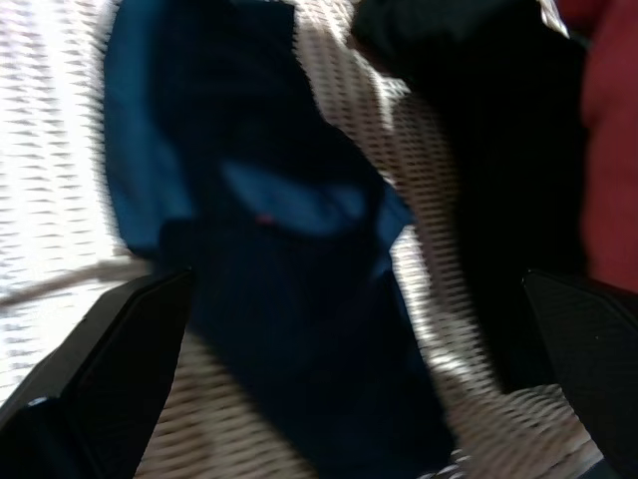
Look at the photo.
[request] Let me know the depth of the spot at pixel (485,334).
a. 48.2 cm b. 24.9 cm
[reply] b. 24.9 cm
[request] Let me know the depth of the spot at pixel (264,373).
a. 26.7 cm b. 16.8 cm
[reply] b. 16.8 cm
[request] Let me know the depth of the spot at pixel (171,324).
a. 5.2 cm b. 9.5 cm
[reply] b. 9.5 cm
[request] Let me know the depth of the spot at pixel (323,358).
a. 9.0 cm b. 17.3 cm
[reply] b. 17.3 cm
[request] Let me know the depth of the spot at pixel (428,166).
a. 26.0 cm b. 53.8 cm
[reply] a. 26.0 cm
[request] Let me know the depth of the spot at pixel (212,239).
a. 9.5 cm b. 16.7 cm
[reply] b. 16.7 cm
